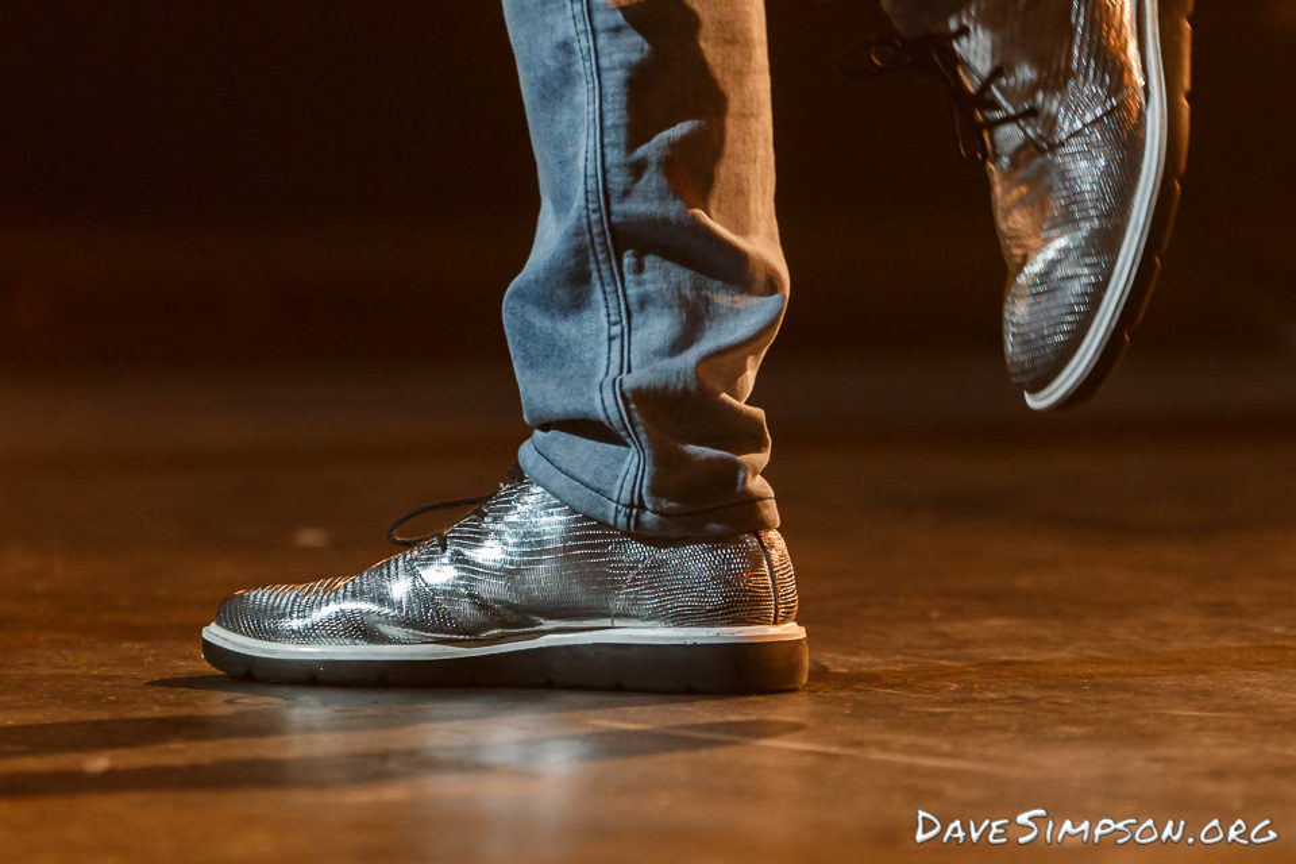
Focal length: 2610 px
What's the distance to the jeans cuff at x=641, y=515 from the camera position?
That's 4.3 ft.
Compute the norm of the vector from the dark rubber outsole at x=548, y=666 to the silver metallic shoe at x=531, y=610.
It's about 0.1 ft.
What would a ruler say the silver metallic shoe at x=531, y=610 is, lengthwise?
1.0 ft end to end.
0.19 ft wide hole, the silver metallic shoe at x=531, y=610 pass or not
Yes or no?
No.
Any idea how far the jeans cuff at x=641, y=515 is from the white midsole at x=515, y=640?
0.3 ft
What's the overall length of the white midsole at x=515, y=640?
I'd guess 1.0 ft.
